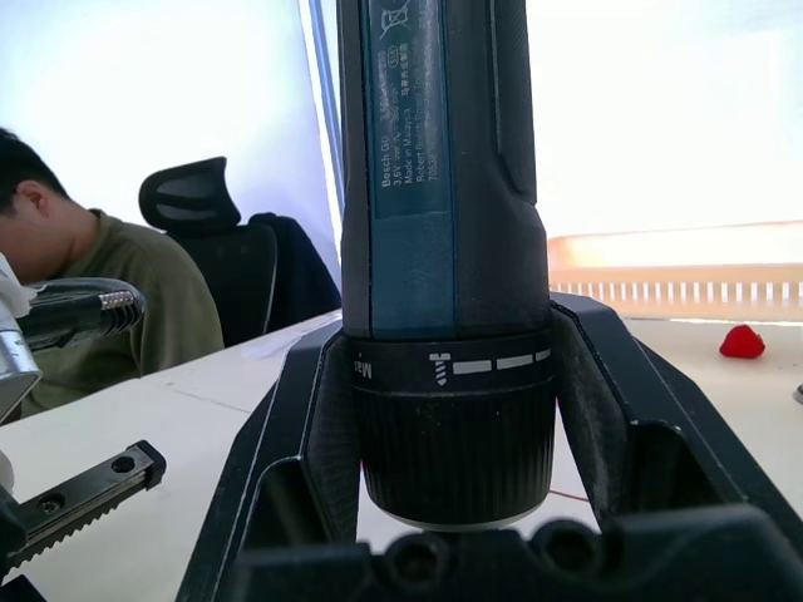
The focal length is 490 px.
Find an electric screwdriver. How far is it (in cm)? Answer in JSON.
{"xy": [447, 287], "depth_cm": 7.8}
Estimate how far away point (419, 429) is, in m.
0.080
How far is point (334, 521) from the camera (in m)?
0.068
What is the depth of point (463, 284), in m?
0.078
